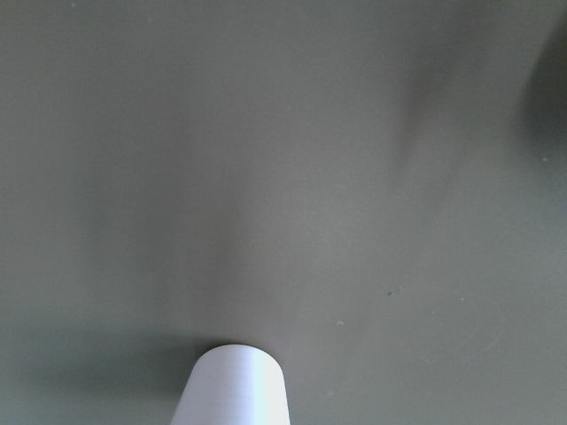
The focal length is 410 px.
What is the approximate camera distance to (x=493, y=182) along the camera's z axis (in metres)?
0.197

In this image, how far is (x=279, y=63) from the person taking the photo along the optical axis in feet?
0.561

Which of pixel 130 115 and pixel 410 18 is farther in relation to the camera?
pixel 130 115

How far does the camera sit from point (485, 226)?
20.9 centimetres

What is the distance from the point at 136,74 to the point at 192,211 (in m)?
0.069

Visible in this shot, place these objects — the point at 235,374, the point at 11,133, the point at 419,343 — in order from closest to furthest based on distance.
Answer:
the point at 11,133
the point at 235,374
the point at 419,343

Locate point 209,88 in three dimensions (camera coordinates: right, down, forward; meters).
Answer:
(-0.032, -0.053, 0.176)

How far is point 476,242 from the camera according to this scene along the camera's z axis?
214mm

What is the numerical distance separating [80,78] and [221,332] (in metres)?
0.158

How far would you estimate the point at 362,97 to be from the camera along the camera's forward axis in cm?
17.8

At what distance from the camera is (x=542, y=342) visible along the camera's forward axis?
0.820 feet

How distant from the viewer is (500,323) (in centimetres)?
24.3

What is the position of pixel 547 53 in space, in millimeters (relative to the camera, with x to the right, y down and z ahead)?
(108, -65, 168)

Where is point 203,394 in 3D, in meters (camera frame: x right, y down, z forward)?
(-0.044, 0.099, 0.220)

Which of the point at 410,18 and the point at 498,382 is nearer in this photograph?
the point at 410,18

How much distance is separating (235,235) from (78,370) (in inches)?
6.04

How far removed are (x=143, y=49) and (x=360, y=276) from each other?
0.507ft

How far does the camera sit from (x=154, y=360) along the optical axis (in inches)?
10.36

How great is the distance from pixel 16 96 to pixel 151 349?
0.162 metres

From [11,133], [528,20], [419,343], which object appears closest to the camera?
[528,20]

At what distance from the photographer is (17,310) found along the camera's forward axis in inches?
9.54

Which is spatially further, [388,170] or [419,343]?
[419,343]

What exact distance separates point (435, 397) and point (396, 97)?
0.683ft
